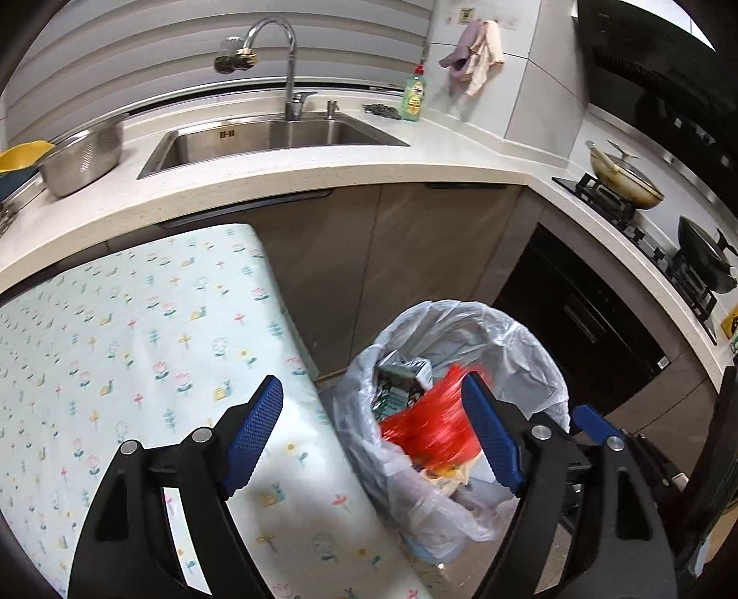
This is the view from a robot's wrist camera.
**Question:** distance camera point (552, 376)
Report lengths in inches.
**Answer:** 11.1 in.

**Question:** Find the depth of the white plastic bag located at (517, 341). Report lengths in inches.
**Answer:** 12.3 in.

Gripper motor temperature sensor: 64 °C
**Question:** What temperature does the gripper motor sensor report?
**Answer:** The gripper motor sensor reports a temperature of 64 °C.

**Question:** Distance to the sink located at (277, 134) exceeds distance to the counter located at (323, 166) by how much (inches)?
**Answer:** 12.2 in.

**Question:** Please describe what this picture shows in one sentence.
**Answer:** The picture shows a kitchen viewed from above a table with a patterned cover, with robotic grippers in the foreground, a lined waste bin, and a counter holding a sink and a gas stove.

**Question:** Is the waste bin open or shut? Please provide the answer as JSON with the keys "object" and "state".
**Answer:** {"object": "waste bin", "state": "open"}

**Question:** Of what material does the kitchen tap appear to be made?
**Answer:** The kitchen tap appears to be made of metal.

